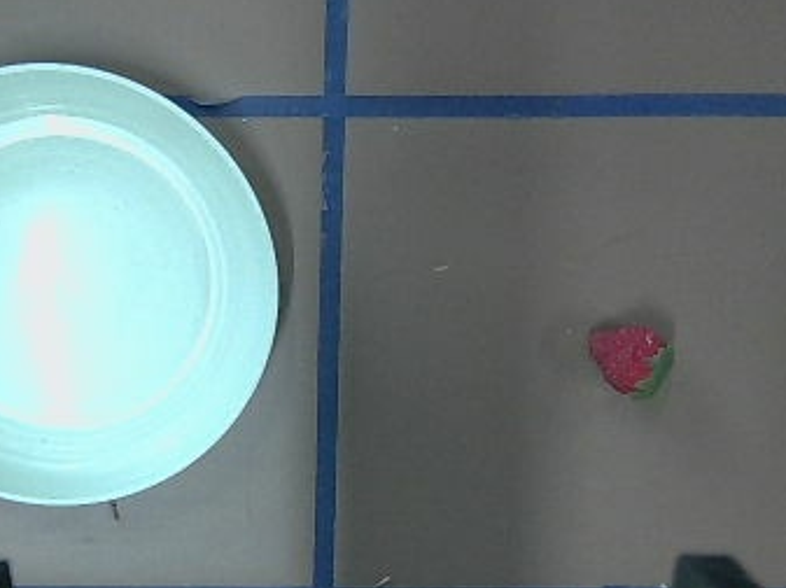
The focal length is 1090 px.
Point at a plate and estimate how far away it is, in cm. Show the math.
Pixel: (52, 274)
Endpoints: (52, 66), (52, 502)
Size in the image = 502 − 66 = 436 px
True size ≈ 19.7 cm
Depth = focal length × true size / size in the image = 1090 × 19.7 / 436 = 49.2 cm
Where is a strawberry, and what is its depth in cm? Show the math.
Pixel: (633, 355)
Endpoints: (595, 361), (672, 361)
Size in the image = 672 − 595 = 77 px
True size ≈ 3.3 cm
Depth = focal length × true size / size in the image = 1090 × 3.3 / 77 = 46.7 cm
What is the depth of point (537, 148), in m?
0.489
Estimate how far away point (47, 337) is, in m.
0.502
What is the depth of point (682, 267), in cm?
50.0
